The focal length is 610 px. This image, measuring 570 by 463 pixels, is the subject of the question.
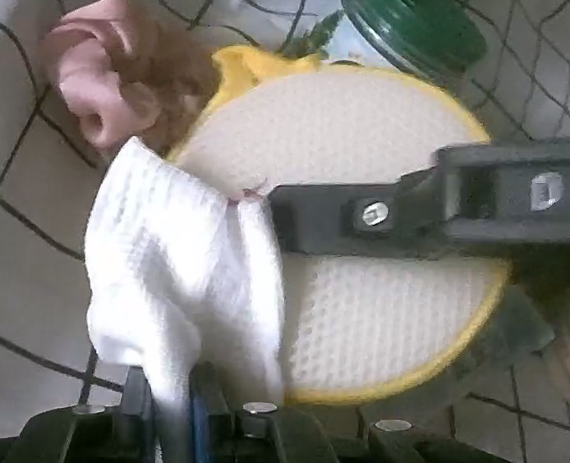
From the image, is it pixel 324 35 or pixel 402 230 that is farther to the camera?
pixel 324 35

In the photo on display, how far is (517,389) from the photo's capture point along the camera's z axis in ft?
0.869

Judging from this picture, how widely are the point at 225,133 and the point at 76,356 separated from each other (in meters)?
0.079

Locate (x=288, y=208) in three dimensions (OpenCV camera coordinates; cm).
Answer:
(0.1, -0.6, 15.1)

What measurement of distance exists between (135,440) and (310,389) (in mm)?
62

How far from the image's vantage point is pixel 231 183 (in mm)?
176

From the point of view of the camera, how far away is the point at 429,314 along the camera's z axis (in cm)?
15.5

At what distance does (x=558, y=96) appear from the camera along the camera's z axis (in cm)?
42.9

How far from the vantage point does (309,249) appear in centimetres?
15.1

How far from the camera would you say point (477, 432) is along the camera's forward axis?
23.3 centimetres

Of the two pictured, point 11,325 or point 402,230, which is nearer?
point 402,230

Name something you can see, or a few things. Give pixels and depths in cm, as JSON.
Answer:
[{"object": "green-lidded jar", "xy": [411, 29], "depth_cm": 24.0}, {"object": "white waffle-knit cloth", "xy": [177, 251], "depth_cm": 14.7}, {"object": "pink scrunchie", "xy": [116, 79], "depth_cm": 17.9}]

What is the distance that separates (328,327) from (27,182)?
0.101 metres

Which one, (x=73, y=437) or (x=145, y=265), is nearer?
(x=73, y=437)

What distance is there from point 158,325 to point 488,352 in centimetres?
17.9

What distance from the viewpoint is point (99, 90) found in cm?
17.5

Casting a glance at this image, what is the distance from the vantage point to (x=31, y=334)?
0.157 meters

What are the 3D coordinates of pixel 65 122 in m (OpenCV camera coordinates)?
(-0.075, -0.038, 0.201)
